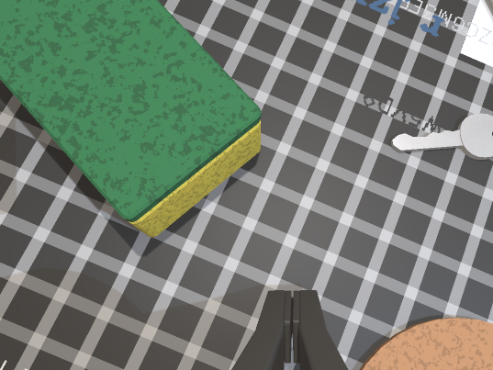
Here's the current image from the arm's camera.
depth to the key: 7 in.
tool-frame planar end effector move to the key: 3 in to the right, 2 in up.
